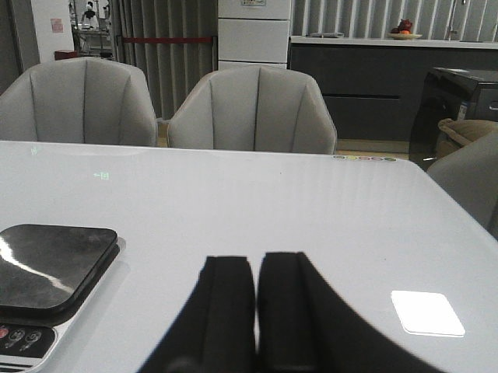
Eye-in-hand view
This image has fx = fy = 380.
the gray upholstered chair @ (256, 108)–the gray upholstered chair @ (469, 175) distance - 0.62 m
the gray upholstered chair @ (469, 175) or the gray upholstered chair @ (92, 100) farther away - the gray upholstered chair @ (92, 100)
